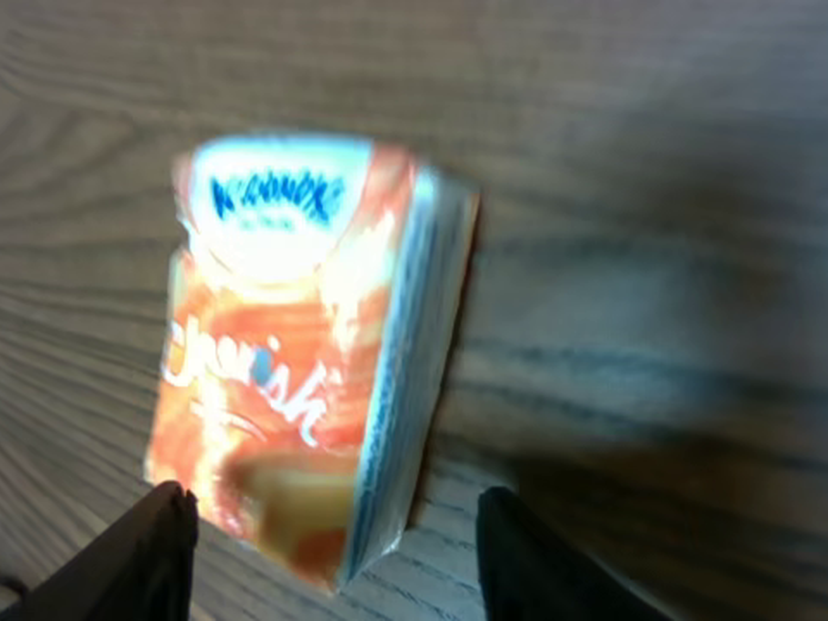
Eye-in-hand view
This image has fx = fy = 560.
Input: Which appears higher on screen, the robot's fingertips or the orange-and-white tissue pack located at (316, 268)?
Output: the orange-and-white tissue pack located at (316, 268)
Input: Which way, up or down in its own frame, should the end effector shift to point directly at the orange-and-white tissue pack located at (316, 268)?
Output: up
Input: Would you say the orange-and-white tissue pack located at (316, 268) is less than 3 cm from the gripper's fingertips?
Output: nope
